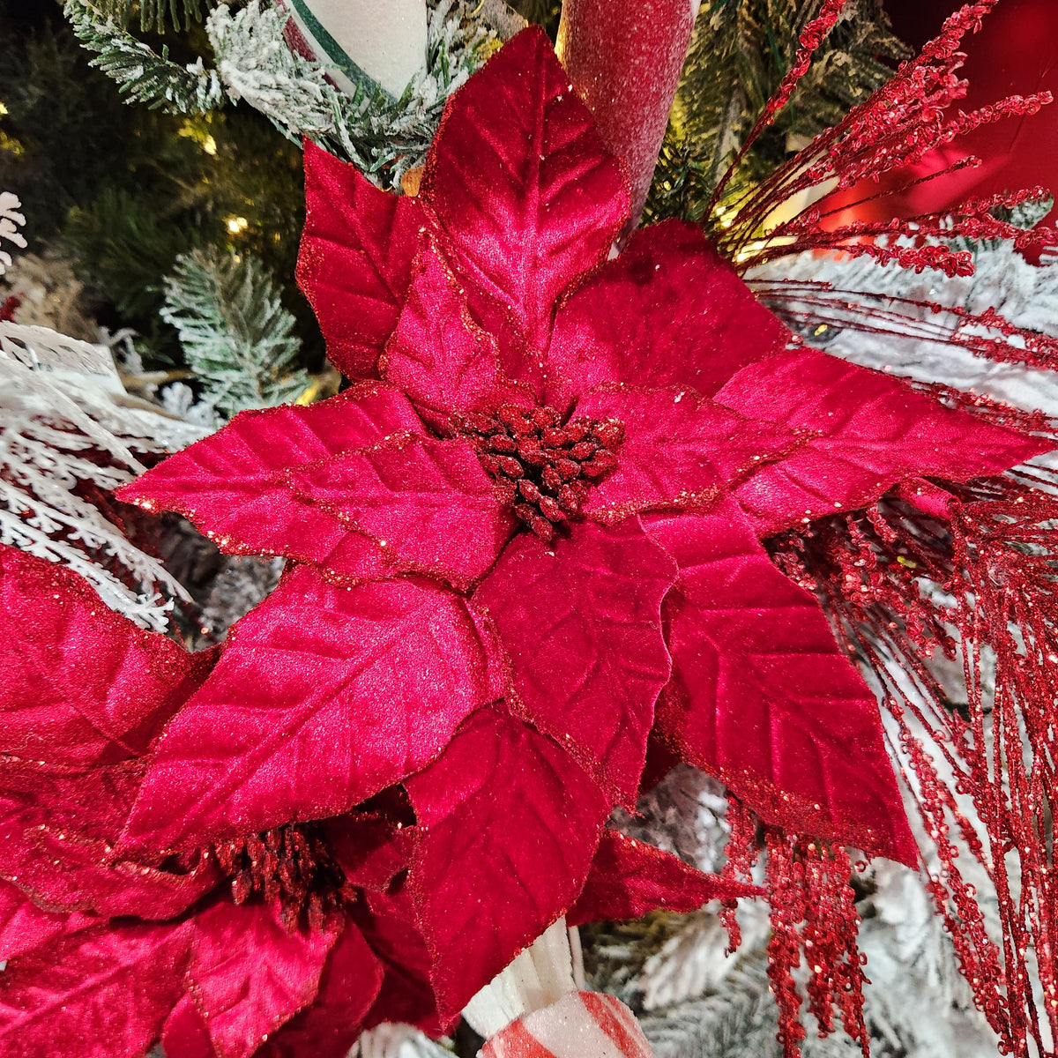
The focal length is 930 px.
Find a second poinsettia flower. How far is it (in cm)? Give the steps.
Pixel: (536, 534)
Endpoints: (440, 1001), (544, 38)
Apparent size = √((544 - 440)² + (1001 - 38)²) = 969 px
Actual size ≈ 26.0 cm
Distance = focal length · actual size / apparent size = 930 · 26.0 / 969 = 25.0 cm
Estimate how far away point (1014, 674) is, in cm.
25.6
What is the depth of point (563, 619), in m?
0.242
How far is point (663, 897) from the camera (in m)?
0.294
